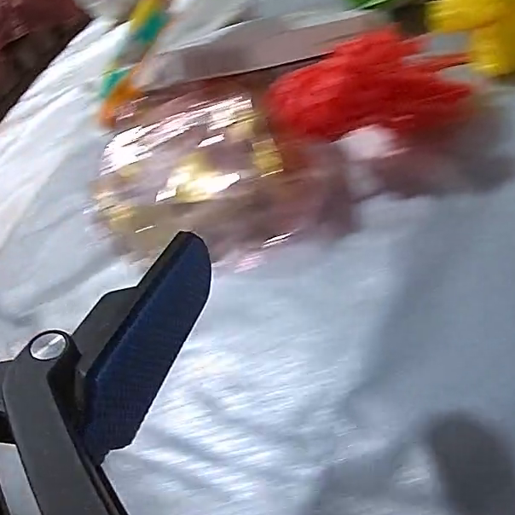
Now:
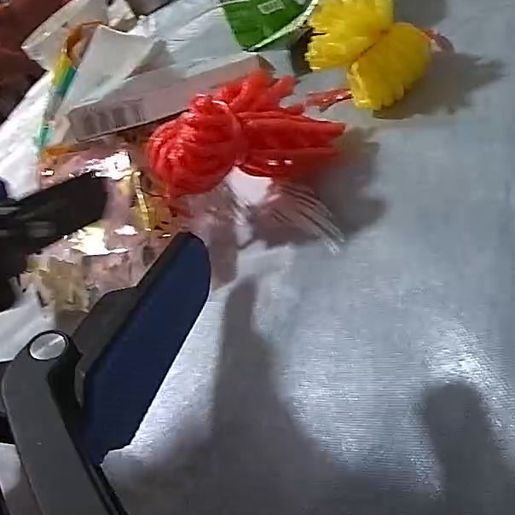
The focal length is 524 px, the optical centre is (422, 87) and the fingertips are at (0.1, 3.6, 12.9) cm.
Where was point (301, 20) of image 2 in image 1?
out of view
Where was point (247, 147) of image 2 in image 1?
[385, 98]
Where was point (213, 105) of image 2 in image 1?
[351, 55]
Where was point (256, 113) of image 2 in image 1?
[390, 67]
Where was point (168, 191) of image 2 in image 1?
[294, 137]
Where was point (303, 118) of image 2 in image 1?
[432, 77]
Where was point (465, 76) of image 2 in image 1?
out of view
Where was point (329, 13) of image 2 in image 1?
out of view
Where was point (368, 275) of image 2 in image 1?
[503, 231]
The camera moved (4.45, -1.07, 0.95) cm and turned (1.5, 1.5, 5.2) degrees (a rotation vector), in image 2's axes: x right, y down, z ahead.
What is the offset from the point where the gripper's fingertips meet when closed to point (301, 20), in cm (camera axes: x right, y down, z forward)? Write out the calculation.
Same point in image 1: out of view, so can't triangulate
Depth ≈ 25.4 cm
Right of the camera = (x - centre x) · depth / focal length = (301 - 422) · 25.4 / 524 = -5.9 cm
Down from the camera = (y - centre y) · depth / focal length = (20 - 87) · 25.4 / 524 = -3.2 cm
From the fingertips = (right, down, depth) - fingertips = (-5.9, -3.2, 25.4) - (0.1, 3.6, 12.9) = (-6.0, -6.8, 12.5) cm
If I closed now, would that point be between the fingertips? no
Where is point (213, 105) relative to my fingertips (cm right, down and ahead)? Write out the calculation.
Same point in image 1: (351, 55)
Lens distortion: too large to triangulate
Depth ≈ 16.6 cm
Right of the camera ≈ -7.0 cm
Down from the camera ≈ 0.6 cm
From the fingertips = (right, down, depth) - fingertips = (-7.0, 0.6, 16.6) - (0.1, 3.6, 12.9) = (-7.1, -3.0, 3.7) cm
If I closed now, would that point be between the fingertips? no
